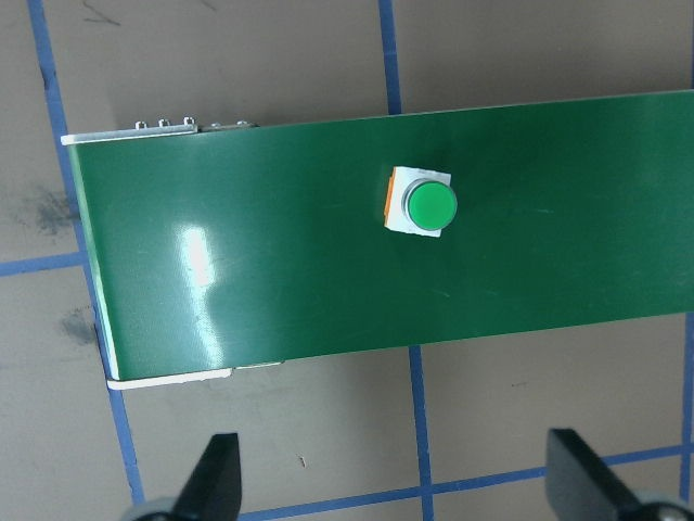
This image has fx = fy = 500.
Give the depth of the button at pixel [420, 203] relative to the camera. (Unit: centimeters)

Around 27.8 cm.

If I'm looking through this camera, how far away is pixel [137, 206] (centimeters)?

Around 30.8 cm.

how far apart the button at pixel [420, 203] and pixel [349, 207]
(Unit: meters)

Around 0.057 m.

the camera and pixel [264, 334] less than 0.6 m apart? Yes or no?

Yes.

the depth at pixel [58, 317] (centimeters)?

Around 38.3 cm.

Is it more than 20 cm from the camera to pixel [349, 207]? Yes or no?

Yes.

